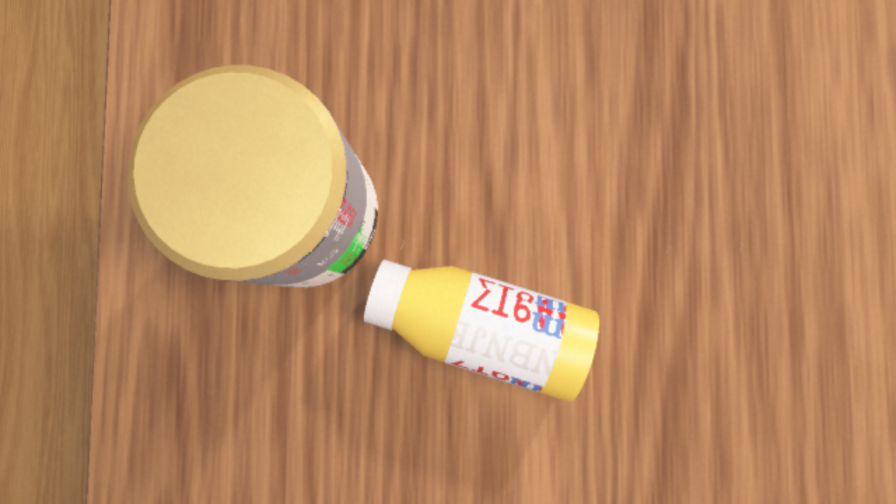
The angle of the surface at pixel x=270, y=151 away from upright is 90°.
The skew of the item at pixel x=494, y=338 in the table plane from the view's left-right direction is 17°.
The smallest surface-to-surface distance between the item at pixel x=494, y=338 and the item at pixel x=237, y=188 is 12 millimeters.
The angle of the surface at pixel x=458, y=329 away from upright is 77°.
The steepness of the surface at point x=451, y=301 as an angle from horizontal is 16°.
